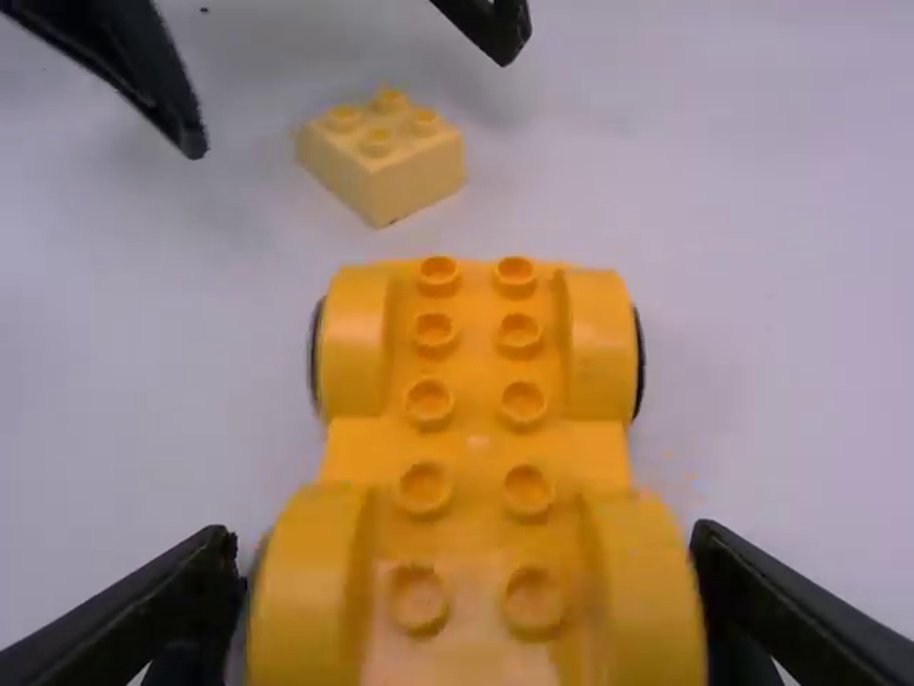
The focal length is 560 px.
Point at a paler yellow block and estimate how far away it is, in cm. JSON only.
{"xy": [389, 156], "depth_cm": 15.3}
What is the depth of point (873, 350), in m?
0.133
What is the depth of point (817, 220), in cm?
16.5
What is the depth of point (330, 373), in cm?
10.0
